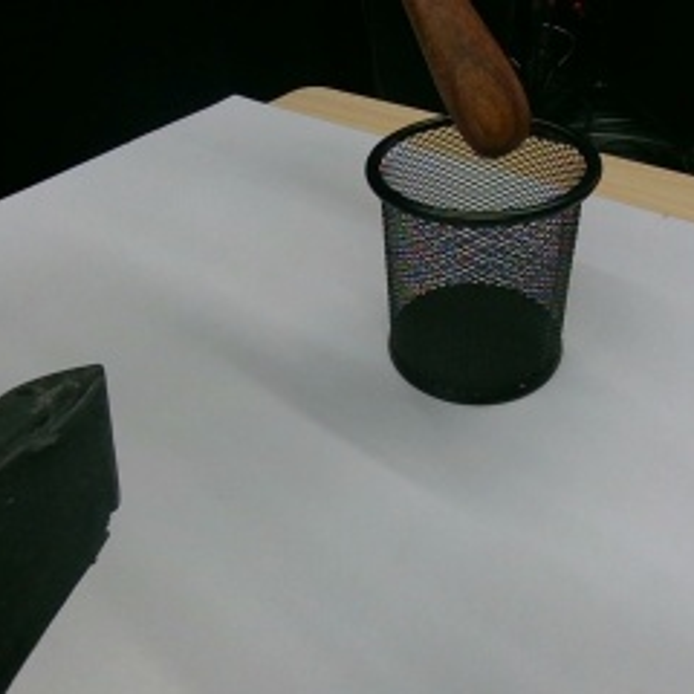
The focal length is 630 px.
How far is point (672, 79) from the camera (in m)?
1.49
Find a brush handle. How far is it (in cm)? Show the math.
Pixel: (481, 91)
Endpoints: (438, 85), (503, 52)
Size in pixels = √((503 − 438)² + (85 − 52)²) = 73 px
Real size ≈ 2.4 cm
Distance = focal length × real size / size in pixels = 630 × 2.4 / 73 = 20.7 cm
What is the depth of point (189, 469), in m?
0.27
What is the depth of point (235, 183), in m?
0.45
